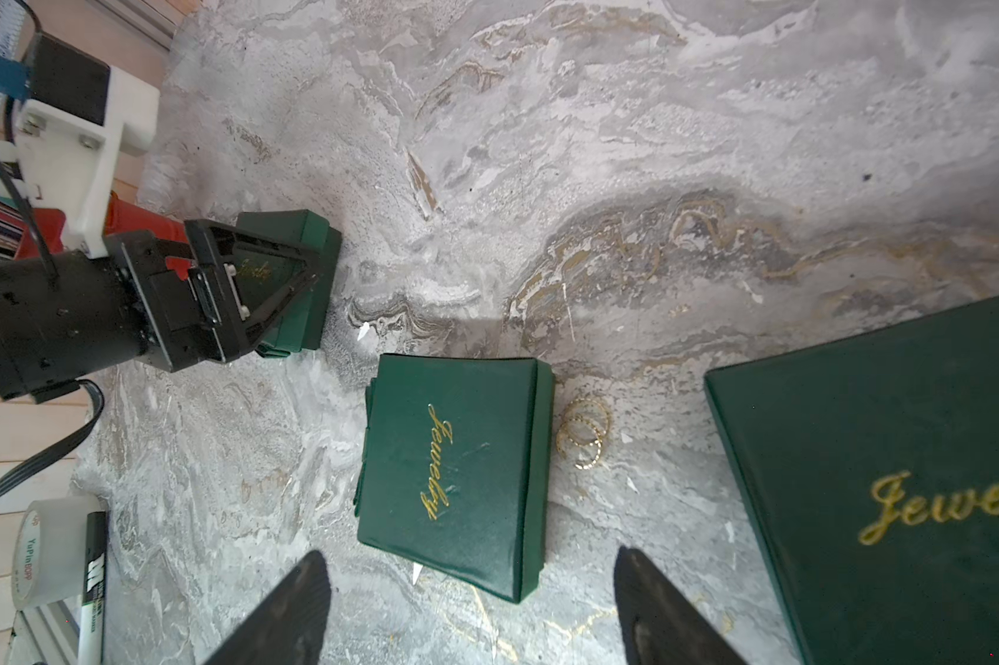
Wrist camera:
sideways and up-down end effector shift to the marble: 3.0 inches right, then 2.6 inches up
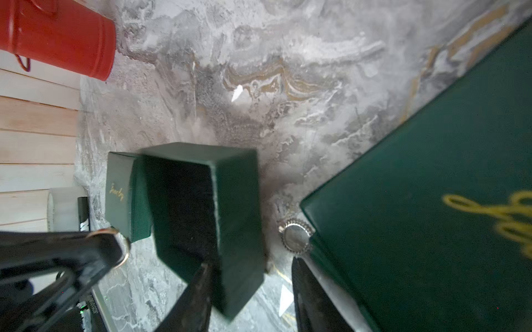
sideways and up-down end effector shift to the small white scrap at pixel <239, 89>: 0.5 inches left, then 2.9 inches up
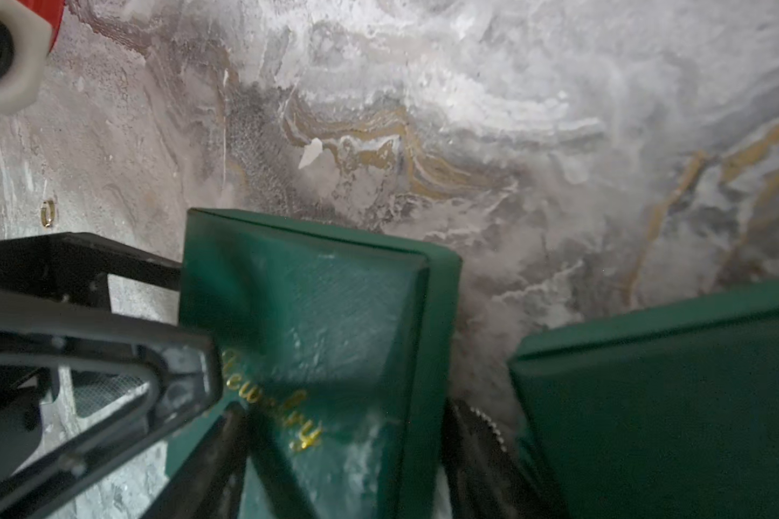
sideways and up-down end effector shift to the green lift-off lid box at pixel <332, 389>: 0.2 inches left, then 0.8 inches up
